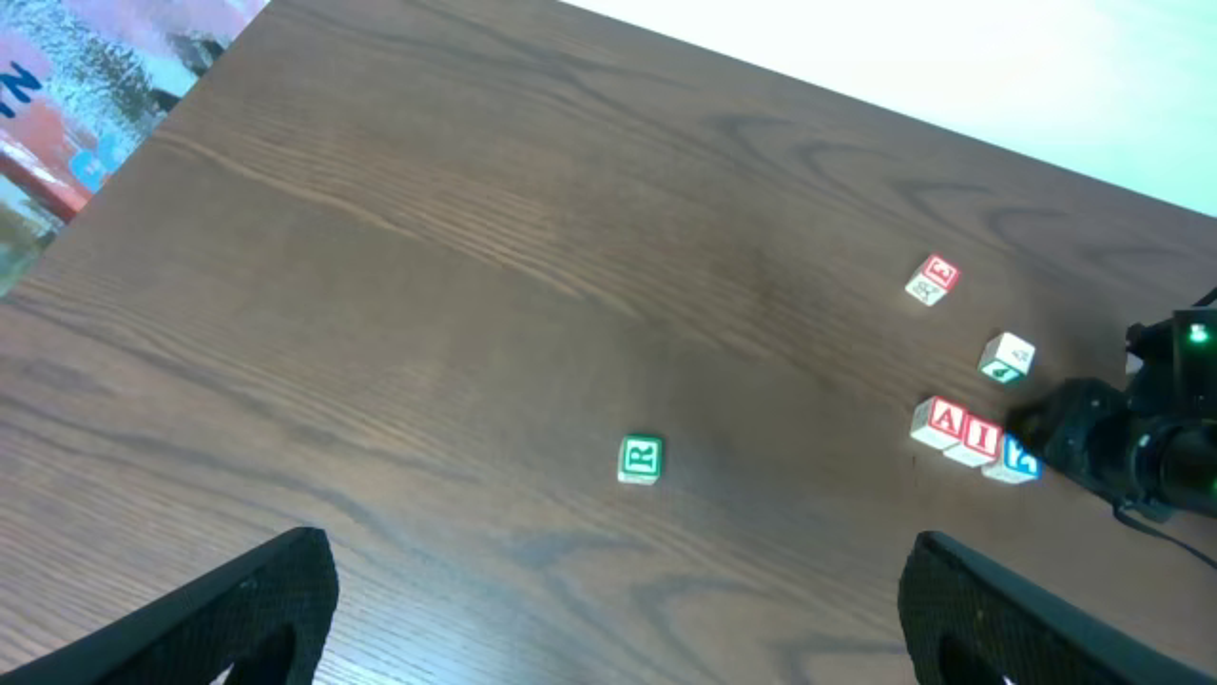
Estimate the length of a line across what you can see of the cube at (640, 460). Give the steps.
Actual span ≈ 3.6 cm
Opposite edges: (640, 436), (640, 484)
Span in the image = 484 − 436 = 48 px
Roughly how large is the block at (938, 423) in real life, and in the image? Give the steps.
Actual span ≈ 3.8 cm
Opposite edges: (930, 443), (948, 402)
Span in the image = √((948 − 930)² + (443 − 402)²) = 45 px
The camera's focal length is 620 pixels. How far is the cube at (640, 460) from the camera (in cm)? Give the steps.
Depth = focal length × actual span ÷ span in the image = 620 × 3.6 ÷ 48 = 46.5 cm
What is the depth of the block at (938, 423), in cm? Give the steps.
Depth = focal length × actual span ÷ span in the image = 620 × 3.8 ÷ 45 = 52.4 cm
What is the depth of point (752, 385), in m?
0.54
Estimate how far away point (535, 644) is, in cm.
44.4
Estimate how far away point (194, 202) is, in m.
0.57
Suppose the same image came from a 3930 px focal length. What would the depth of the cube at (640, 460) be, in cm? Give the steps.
Depth = focal length × actual span ÷ span in the image = 3930 × 3.6 ÷ 48 = 294.8 cm
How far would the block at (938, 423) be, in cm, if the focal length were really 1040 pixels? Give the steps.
Depth = focal length × actual span ÷ span in the image = 1040 × 3.8 ÷ 45 = 87.8 cm
